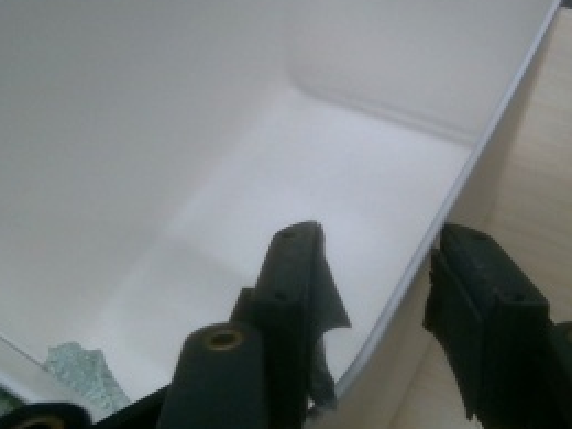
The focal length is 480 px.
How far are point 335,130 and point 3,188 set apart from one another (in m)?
0.186

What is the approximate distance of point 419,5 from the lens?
26.1 centimetres

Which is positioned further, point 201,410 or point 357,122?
point 357,122

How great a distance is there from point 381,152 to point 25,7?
0.194 m

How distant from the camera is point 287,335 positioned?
0.241ft

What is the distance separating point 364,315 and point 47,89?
17.8cm

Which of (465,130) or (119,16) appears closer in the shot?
(119,16)

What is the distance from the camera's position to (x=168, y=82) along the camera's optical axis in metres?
0.265

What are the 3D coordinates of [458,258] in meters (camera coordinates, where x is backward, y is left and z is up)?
(-0.086, -0.032, -0.008)

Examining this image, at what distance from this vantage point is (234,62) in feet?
0.975

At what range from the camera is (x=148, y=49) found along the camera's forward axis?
0.250m

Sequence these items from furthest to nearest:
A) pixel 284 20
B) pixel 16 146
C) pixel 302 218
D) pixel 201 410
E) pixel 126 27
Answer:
pixel 284 20 > pixel 302 218 > pixel 126 27 > pixel 16 146 > pixel 201 410

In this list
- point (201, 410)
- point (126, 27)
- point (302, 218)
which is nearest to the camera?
point (201, 410)

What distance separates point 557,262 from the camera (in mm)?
240

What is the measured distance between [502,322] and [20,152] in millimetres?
212

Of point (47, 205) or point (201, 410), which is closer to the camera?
point (201, 410)

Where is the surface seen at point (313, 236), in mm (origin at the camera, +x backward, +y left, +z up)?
(-96, -6, -4)

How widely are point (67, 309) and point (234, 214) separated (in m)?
0.099

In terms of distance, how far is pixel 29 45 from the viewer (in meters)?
0.208

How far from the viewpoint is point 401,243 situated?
259mm

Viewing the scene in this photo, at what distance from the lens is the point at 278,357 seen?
7.4cm

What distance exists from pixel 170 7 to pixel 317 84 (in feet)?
0.363

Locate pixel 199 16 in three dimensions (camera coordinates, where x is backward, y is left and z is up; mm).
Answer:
(-268, 46, 107)
